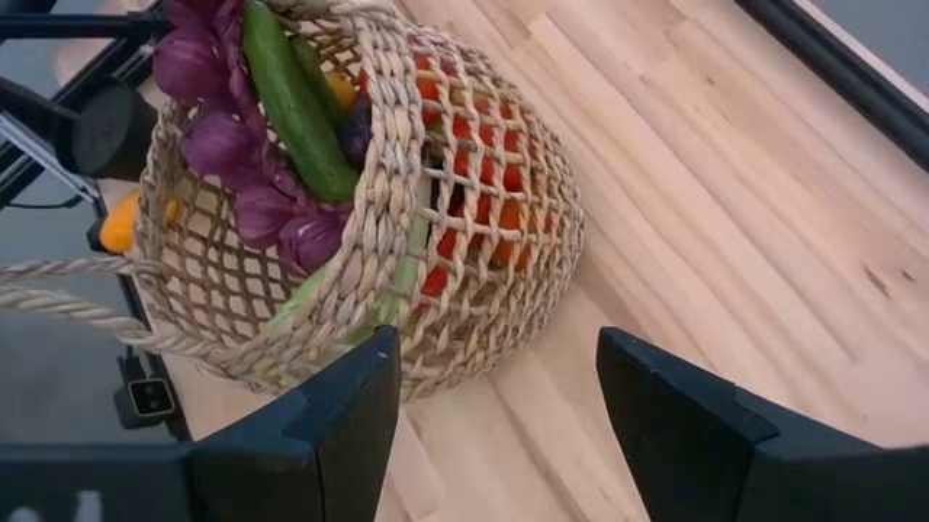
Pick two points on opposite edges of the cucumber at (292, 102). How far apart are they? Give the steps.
Real size ≈ 3.9 cm
Edges: (269, 116), (314, 91)
Size in pixels = √((314 - 269)² + (116 - 91)²) = 51 px
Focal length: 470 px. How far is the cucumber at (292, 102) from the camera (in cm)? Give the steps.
Depth = focal length × real size / size in pixels = 470 × 3.9 / 51 = 35.9 cm
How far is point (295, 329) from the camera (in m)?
0.248
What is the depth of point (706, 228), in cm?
41.1
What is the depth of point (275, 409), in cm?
6.6
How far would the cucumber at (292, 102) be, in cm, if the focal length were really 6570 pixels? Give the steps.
Depth = focal length × real size / size in pixels = 6570 × 3.9 / 51 = 502.4 cm
